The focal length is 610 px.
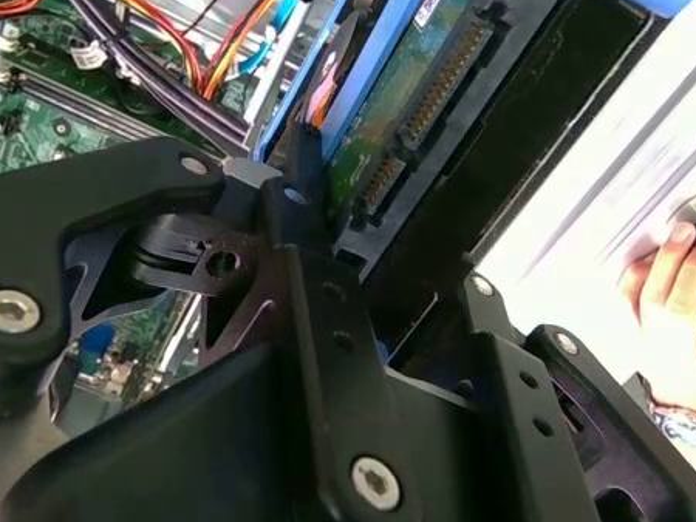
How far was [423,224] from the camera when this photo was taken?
0.379 feet

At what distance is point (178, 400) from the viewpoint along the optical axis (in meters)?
0.071

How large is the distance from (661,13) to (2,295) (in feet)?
0.319

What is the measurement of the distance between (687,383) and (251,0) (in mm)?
394

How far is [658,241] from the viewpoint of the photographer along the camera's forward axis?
0.443 metres

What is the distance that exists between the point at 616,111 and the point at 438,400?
1.160 ft

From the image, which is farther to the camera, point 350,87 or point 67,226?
point 350,87

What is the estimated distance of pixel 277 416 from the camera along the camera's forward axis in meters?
0.077

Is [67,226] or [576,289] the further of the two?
[576,289]

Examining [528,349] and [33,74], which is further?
[33,74]

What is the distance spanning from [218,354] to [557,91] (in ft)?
0.233

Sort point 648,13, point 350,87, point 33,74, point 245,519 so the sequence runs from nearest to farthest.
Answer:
point 245,519 < point 648,13 < point 350,87 < point 33,74

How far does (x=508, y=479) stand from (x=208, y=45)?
33.5cm

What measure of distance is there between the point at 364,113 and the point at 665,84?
320 millimetres

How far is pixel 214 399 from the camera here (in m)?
0.074

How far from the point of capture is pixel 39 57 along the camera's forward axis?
326 millimetres

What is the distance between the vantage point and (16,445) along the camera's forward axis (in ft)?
0.212

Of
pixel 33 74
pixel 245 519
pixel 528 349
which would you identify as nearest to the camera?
pixel 245 519

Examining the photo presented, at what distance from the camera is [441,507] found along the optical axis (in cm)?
7.6

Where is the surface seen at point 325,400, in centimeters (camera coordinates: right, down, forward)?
(-0.3, 1.6, 7.2)

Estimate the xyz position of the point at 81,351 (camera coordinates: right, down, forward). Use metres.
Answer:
(-0.195, 0.066, 0.439)

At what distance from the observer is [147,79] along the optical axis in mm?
290

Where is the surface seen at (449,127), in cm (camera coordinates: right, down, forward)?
(1.7, -2.3, 10.6)
